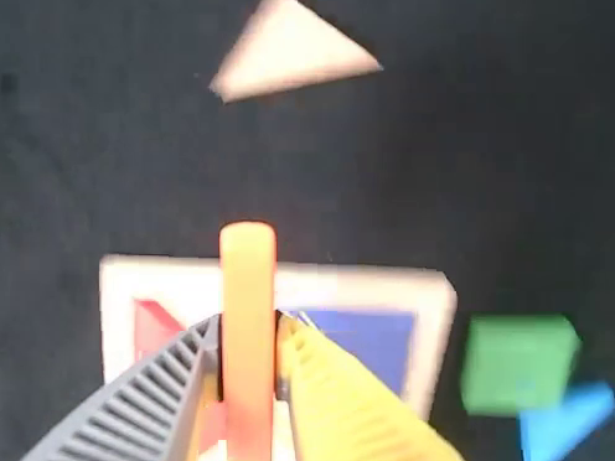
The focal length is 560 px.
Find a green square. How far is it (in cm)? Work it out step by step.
Pixel: (518, 356)
Edges: (465, 364), (572, 364)
Size in pixels = 572 - 465 = 107 px
Actual size: about 3.8 cm
Distance = focal length * actual size / size in pixels = 560 * 3.8 / 107 = 19.9 cm
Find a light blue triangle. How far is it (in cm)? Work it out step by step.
Pixel: (552, 431)
Edges: (523, 452), (602, 383)
Size in pixels = sqrt((602 - 523)^2 + (452 - 383)^2) = 105 px
Actual size: about 4.1 cm
Distance = focal length * actual size / size in pixels = 560 * 4.1 / 105 = 21.9 cm
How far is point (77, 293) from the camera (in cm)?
20.7
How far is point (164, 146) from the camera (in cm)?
18.6
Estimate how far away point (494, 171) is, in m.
0.188
